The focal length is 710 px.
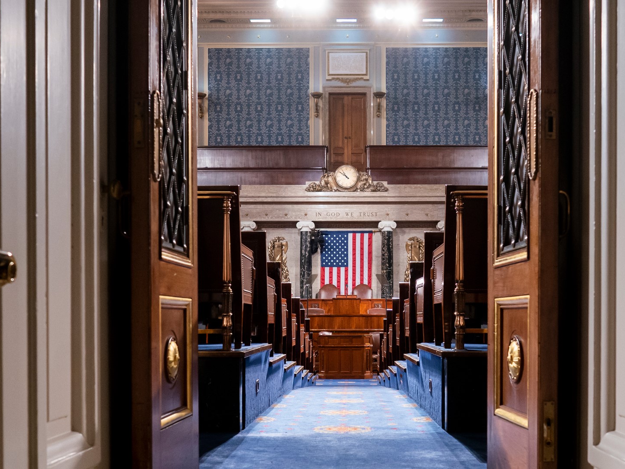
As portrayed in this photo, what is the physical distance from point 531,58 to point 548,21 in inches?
5.2

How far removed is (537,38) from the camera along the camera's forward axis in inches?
79.9

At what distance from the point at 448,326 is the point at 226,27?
12.8 m

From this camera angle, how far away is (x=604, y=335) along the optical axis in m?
1.80

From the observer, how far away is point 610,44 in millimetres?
1818

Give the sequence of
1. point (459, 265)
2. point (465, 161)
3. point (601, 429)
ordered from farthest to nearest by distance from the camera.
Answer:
1. point (465, 161)
2. point (459, 265)
3. point (601, 429)

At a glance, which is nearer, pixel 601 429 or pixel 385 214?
pixel 601 429

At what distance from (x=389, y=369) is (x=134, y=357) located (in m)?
6.00

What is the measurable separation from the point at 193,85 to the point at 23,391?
1.48 metres

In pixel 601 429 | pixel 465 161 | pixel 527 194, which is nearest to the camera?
pixel 601 429

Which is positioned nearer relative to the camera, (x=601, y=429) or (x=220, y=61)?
(x=601, y=429)

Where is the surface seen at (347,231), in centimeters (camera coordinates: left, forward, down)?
(-75, 1519, -7)

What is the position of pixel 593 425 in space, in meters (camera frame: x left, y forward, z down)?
(-0.73, 1.83, 0.50)

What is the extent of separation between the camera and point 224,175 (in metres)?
15.0

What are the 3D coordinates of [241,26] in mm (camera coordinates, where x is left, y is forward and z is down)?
(1571, 15734, -4581)

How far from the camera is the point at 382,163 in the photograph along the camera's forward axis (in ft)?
49.5

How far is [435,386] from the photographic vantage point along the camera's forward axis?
4.16 m

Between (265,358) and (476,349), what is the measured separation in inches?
58.3

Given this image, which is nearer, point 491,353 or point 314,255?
point 491,353

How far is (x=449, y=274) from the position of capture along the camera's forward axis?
4361mm

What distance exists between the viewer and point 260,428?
389cm

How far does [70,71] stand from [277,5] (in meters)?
13.8

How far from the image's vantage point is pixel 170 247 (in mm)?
2235
